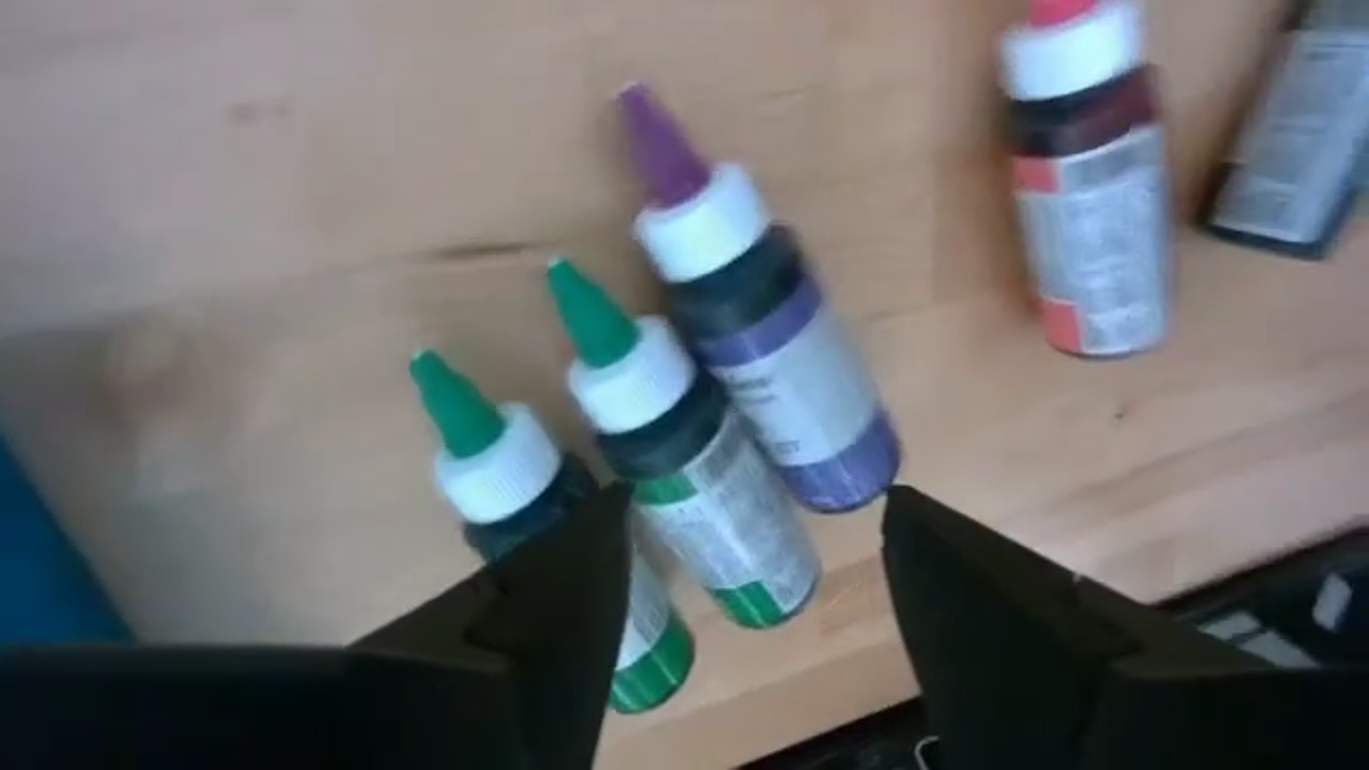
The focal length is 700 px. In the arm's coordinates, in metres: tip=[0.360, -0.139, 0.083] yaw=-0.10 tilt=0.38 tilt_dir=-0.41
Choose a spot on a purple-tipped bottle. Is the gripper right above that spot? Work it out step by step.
Purple-tipped bottle: at (760, 343)
Going straight down, the gripper lands at: (644, 370)
Gap right in the picture ≈ 0.028 m
Gap up in the picture ≈ 0.004 m
Picture right, in the arm's axes = (cos(yaw), sin(yaw)) = (cos(-0.10), sin(-0.10)) = (0.995, -0.100)
Picture up, in the arm's axes = (-sin(yaw), cos(yaw)) = (0.100, 0.995)
Move = gap right * picture right + gap up * picture up = 0.028 * (0.995, -0.100) + 0.004 * (0.100, 0.995) = (0.028, 0.001) m
Goal = tip + move = (0.360, -0.139) + (0.028, 0.001) = (0.388, -0.138) m
Length of the move = sqrt(0.028^2 + 0.001^2) = 0.028 m
Lined up (within 0.02 m)? 0.028 >= 0.02, so no
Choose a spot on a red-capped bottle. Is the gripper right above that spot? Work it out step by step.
Red-capped bottle: at (1091, 193)
Going straight down, the gripper lands at: (644, 370)
Gap right in the picture ≈ 0.122 m
Gap up in the picture ≈ 0.031 m
Picture right, in the arm's axes = (cos(yaw), sin(yaw)) = (cos(-0.10), sin(-0.10)) = (0.995, -0.100)
Picture up, in the arm's axes = (-sin(yaw), cos(yaw)) = (0.100, 0.995)
Move = gap right * picture right + gap up * picture up = 0.122 * (0.995, -0.100) + 0.031 * (0.100, 0.995) = (0.124, 0.019) m
Goal = tip + move = (0.360, -0.139) + (0.124, 0.019) = (0.484, -0.120) m
Length of the move = sqrt(0.124^2 + 0.019^2) = 0.125 m
Lined up (within 0.02 m)? 0.125 >= 0.02, so no
